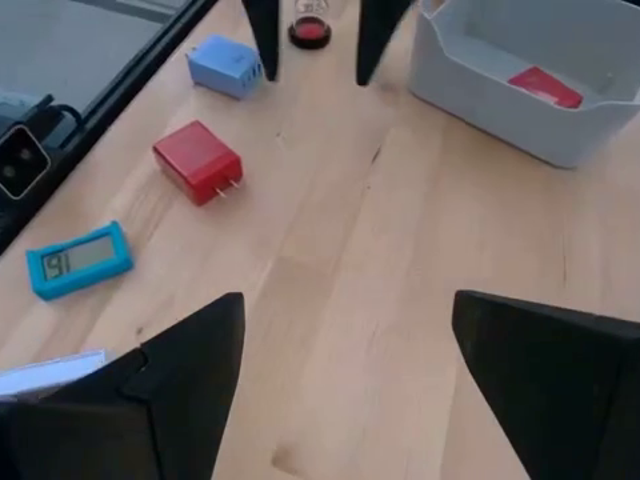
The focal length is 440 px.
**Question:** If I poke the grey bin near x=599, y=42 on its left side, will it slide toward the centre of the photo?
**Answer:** no

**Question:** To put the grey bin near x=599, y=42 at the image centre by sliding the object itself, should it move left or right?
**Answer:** left

